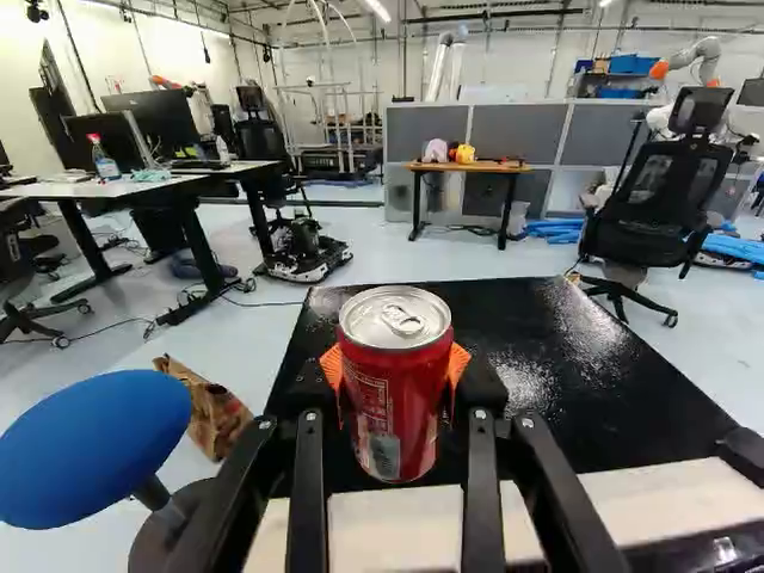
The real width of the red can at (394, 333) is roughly 49 millimetres.
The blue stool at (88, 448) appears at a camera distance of 455 millimetres.
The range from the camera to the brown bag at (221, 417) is 949 millimetres.
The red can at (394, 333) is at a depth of 132 millimetres.
